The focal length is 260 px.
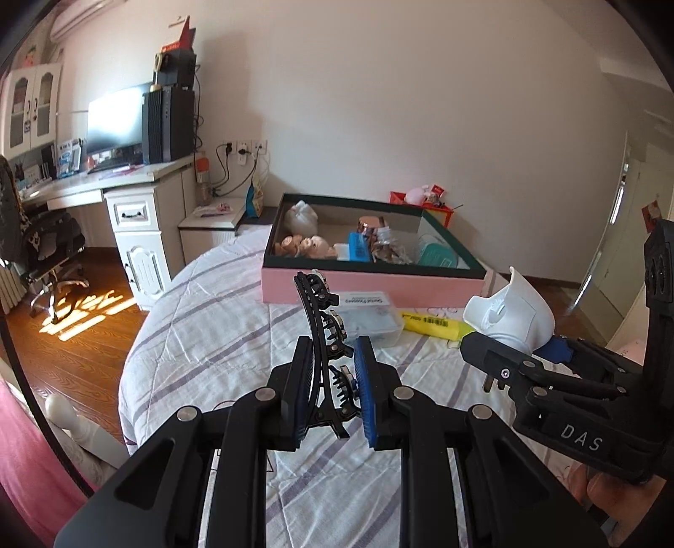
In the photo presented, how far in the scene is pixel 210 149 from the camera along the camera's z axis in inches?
46.54

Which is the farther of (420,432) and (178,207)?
(178,207)

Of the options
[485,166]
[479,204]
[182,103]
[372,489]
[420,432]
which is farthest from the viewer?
[479,204]

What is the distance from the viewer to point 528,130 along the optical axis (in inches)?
46.55

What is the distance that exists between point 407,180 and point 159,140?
132.1cm

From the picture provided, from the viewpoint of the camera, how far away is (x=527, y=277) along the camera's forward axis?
1.853 meters

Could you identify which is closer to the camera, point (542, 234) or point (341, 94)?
point (341, 94)

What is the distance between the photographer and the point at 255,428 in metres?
0.060

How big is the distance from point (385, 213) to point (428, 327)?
27.3cm

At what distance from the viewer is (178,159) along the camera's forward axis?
97.2cm

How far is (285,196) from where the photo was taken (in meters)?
0.436

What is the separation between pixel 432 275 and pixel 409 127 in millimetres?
1284

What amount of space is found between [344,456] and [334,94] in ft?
4.701

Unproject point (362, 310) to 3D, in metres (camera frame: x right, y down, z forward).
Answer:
(0.030, 0.032, 0.244)

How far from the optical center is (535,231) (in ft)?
5.272

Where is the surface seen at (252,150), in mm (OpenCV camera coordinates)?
(-421, -680, 1231)

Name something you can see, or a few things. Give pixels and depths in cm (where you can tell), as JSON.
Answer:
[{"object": "clear plastic case", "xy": [371, 316]}, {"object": "white shell", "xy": [510, 312], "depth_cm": 12.1}, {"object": "white desk", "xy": [139, 211], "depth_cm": 82.3}, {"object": "striped quilt", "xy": [211, 337], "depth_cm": 22.3}]

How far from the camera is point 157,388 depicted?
0.541 feet
